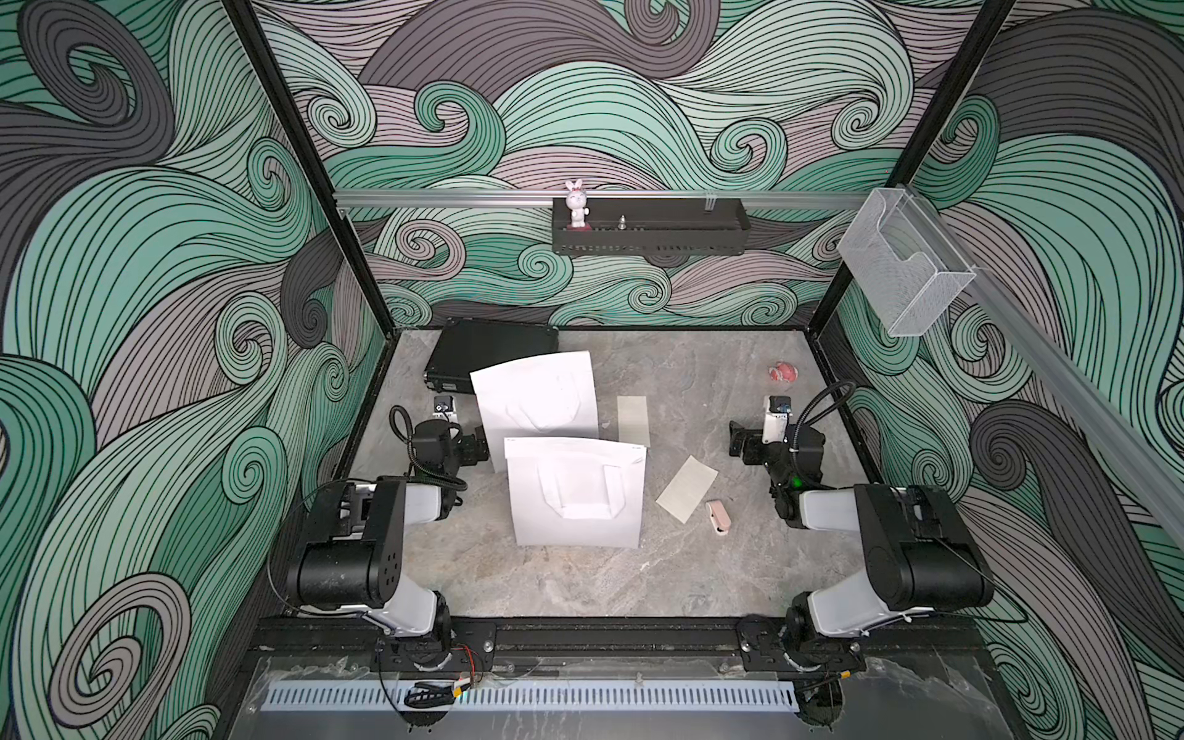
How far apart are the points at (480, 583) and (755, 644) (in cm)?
48.2
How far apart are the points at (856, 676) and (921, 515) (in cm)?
38.4
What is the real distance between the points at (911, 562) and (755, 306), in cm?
87.6
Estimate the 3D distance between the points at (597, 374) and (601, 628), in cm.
56.3
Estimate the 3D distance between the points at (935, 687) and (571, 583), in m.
0.599
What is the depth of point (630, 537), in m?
0.822
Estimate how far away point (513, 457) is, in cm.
73.6
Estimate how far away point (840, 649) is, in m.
0.682
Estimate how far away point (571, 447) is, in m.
0.730
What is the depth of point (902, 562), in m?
0.455
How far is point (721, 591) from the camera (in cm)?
81.3
